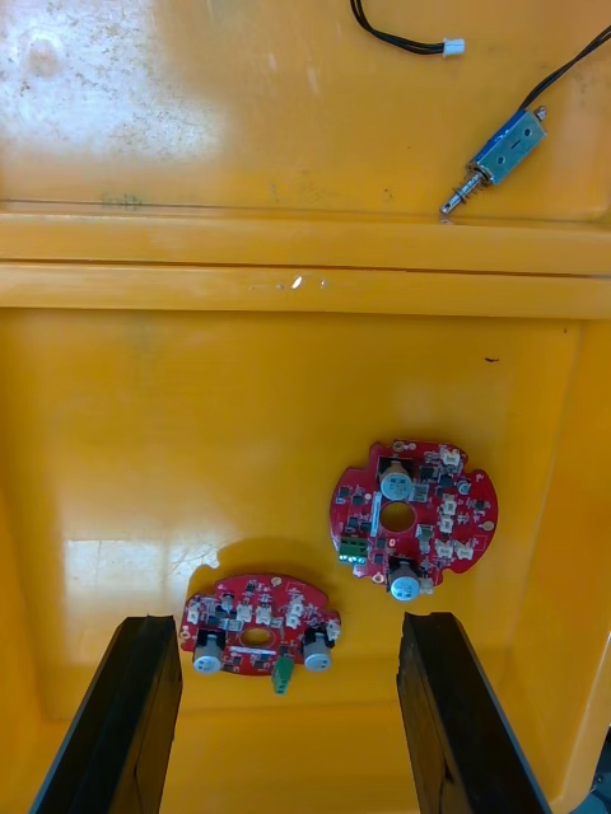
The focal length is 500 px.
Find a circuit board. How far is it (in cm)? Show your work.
Pixel: (444, 515)
Edges: (332, 495), (492, 531)
Size in pixels = √((492 − 332)² + (531 − 495)²) = 164 px
Actual size ≈ 9.1 cm
Depth = focal length × actual size ÷ size in pixels = 500 × 9.1 ÷ 164 = 27.7 cm
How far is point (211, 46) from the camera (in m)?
0.204
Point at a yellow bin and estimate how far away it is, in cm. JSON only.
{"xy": [206, 272], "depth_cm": 17.1}
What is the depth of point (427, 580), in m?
0.285
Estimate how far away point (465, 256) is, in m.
0.177
